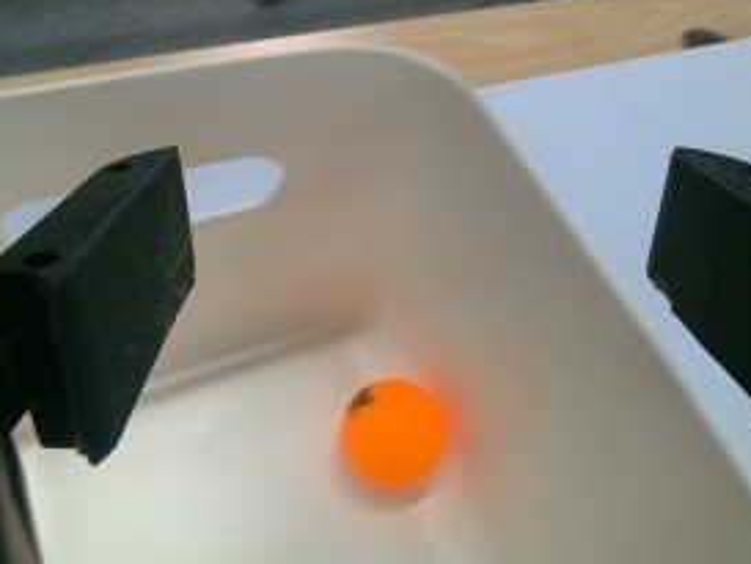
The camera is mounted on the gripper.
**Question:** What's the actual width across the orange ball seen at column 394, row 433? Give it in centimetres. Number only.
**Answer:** 4.0

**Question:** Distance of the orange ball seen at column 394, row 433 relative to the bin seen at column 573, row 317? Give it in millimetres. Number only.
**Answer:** 107

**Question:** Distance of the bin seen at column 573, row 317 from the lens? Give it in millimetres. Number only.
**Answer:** 143

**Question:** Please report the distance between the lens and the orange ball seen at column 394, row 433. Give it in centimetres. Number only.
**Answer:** 22.5

